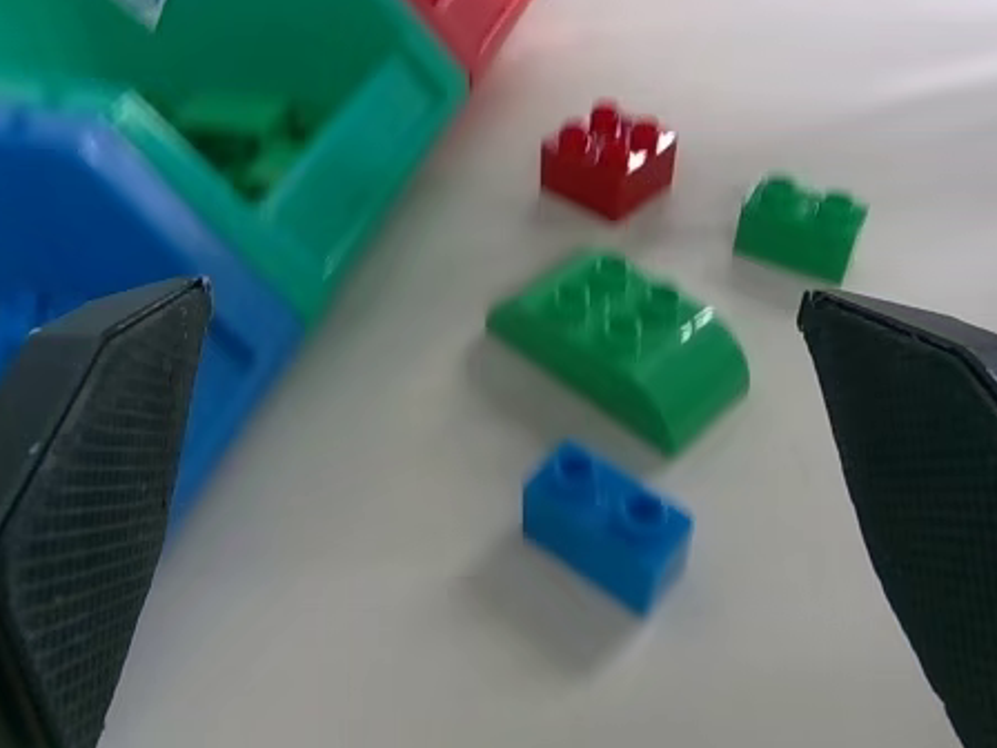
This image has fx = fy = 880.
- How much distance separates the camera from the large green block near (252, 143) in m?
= 0.28
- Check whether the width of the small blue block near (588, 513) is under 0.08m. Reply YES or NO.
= YES
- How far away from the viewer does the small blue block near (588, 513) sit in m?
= 0.17
